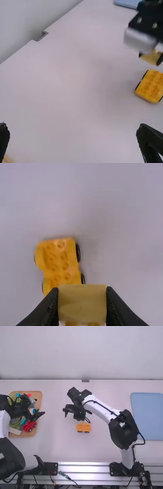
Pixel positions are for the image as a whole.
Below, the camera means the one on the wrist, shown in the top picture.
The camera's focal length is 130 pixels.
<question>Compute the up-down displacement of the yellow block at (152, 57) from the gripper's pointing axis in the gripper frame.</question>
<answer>The gripper's vertical error to the yellow block at (152, 57), expressed in its own frame, is 0.004 m up.</answer>
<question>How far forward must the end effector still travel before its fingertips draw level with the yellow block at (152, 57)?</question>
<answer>Ignoring sideways offset, the yellow block at (152, 57) is ahead of the fingertips along the tool axis by 0.185 m.</answer>
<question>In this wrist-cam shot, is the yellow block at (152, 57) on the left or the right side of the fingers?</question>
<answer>To grasp the yellow block at (152, 57), the jaws have to slide right.</answer>
